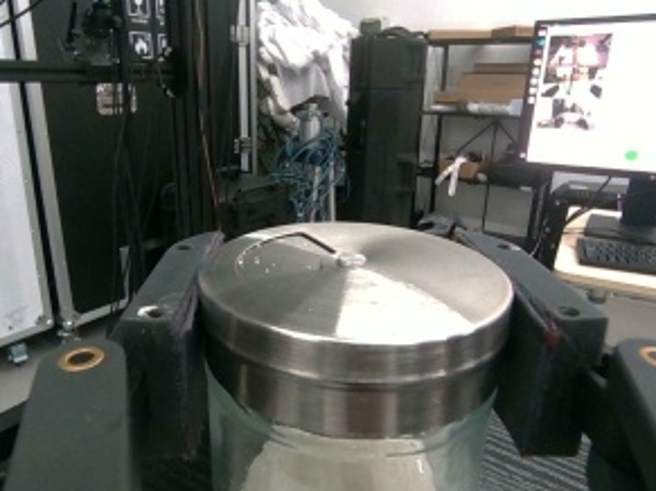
Q1. Ranking point [109, 68] and point [433, 136] by distance from the camera, which comes out farther?
A1. point [433, 136]

Q2. i need the depth for point [158, 185]
[cm] Digits only.
A2. 193

Q3. I want to know how far point [366, 134] is from the camera. [cm] Digits only.
A3. 220

Q4. What's the distance from my viewpoint to point [429, 32]? [cm] Digits only.
A4. 271

Q5. Between point [654, 163] and point [28, 257], how much farther out is the latter? [cm] Digits only.
A5. 46

Q6. What is the true 3D distance from point [366, 134] to point [109, 68]? [cm] Digits only.
A6. 138

